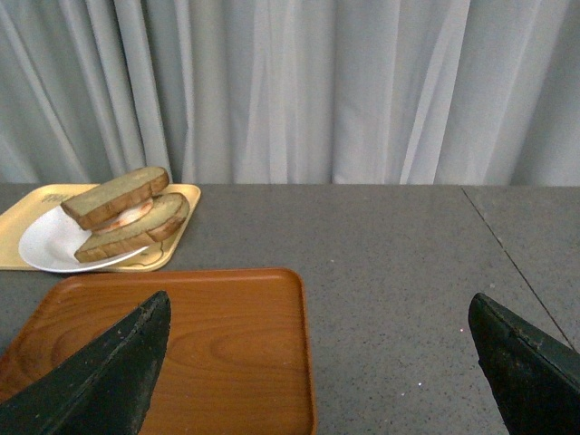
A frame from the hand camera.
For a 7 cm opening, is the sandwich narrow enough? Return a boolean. False
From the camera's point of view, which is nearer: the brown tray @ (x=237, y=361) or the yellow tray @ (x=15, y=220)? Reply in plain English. The brown tray is the nearer one.
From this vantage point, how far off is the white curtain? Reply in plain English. That's 54.8 cm.
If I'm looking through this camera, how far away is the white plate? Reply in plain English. About 51.8 cm from the camera.
